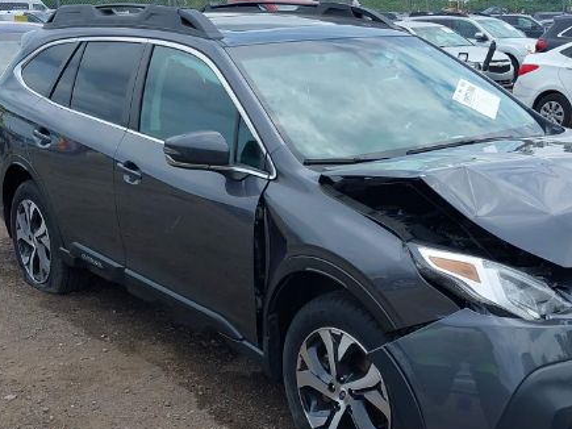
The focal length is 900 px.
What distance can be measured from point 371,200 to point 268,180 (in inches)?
22.0

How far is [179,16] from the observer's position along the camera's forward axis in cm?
465

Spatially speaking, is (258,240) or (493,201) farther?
(258,240)

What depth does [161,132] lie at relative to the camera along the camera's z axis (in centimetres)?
456

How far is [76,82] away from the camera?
5.38 meters

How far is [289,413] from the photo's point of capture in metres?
4.19

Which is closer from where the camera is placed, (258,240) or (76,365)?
(258,240)

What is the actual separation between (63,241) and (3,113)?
1.10 meters

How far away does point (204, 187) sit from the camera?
13.6 ft

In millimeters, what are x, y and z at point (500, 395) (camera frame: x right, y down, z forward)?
(690, 582, 2874)

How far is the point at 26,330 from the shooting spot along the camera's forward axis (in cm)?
541

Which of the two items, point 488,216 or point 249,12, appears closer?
point 488,216

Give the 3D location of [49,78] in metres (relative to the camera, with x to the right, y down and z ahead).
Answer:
(-1.47, -0.84, 5.72)

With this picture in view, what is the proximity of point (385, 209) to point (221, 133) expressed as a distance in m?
1.05

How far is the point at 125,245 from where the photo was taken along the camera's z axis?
4.83 m

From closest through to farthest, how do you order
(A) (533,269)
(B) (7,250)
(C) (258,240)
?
(A) (533,269), (C) (258,240), (B) (7,250)

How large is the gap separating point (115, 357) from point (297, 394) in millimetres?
1573

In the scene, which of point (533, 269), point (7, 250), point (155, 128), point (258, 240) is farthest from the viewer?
point (7, 250)

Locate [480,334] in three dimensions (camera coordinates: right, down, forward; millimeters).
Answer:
(637, 394, 2928)

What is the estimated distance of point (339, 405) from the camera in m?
3.52

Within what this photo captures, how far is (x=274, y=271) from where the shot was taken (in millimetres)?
3726

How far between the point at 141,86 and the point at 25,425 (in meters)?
1.78

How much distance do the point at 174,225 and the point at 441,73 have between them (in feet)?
5.28
